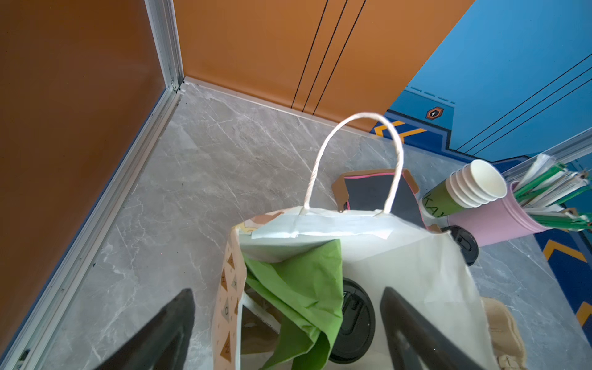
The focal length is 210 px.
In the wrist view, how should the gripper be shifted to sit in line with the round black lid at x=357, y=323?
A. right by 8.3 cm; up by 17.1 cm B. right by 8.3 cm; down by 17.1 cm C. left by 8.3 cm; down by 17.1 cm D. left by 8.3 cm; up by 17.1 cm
B
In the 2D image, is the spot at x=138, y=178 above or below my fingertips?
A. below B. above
B
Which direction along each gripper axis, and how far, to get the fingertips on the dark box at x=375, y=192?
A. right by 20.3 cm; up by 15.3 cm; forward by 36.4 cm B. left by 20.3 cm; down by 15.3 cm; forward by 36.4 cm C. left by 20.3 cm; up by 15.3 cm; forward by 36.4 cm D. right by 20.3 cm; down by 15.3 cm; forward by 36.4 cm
D
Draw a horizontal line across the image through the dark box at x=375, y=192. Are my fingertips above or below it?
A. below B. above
A
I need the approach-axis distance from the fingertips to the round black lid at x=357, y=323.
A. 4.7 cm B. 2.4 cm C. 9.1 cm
C
